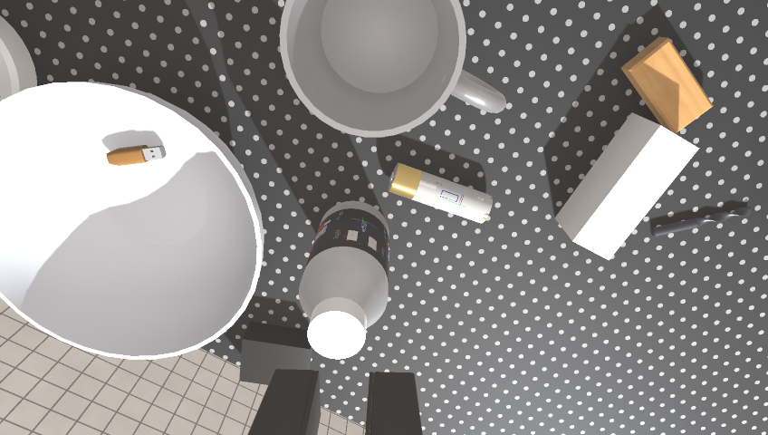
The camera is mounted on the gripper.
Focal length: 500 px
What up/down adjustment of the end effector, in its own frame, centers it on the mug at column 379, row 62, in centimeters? 4.8cm up
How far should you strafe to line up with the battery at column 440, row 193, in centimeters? 4.2cm right
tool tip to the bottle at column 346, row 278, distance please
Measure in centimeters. Approx. 15.7cm
